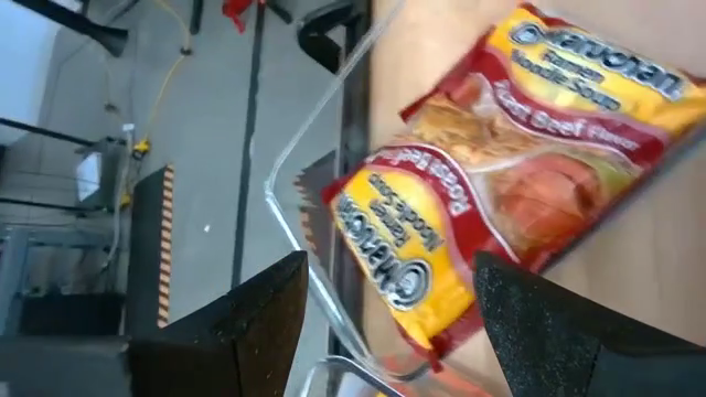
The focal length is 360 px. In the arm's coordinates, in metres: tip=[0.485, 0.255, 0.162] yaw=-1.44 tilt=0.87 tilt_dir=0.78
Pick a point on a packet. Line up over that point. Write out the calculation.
Packet: at (553, 117)
Spot straight below the gripper: (465, 279)
Gap right in the picture ≈ 0.044 m
Gap up in the picture ≈ 0.087 m
Picture right, in the arm's axes = (cos(yaw), sin(yaw)) = (cos(-1.44), sin(-1.44)) = (0.130, -0.991)
Picture up, in the arm's axes = (-sin(yaw), cos(yaw)) = (0.991, 0.130)
Move = gap right × picture right + gap up × picture up = 0.044 × (0.130, -0.991) + 0.087 × (0.991, 0.130) = (0.092, -0.032) m
New position = tip + move = (0.485, 0.255) + (0.092, -0.032) = (0.577, 0.223) m
Distance to move = √(0.092² + (-0.032)²) = 0.097 m
Lined up to begin with (within 0.02 m)? 0.097 ≥ 0.02, so no
